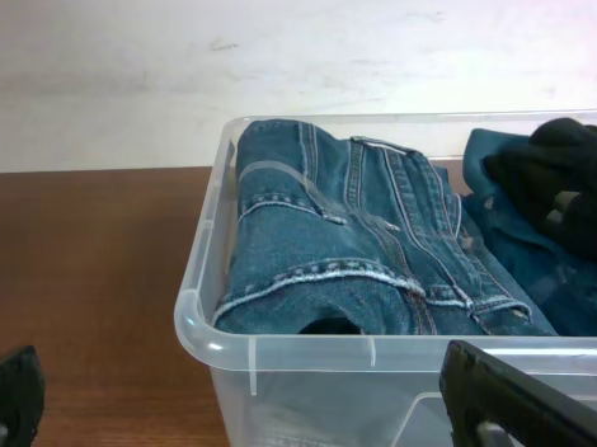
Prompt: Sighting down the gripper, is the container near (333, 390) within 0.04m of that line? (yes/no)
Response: no

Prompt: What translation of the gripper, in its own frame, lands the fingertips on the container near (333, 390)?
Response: right 0.040m, then down 0.080m, then forward 0.064m

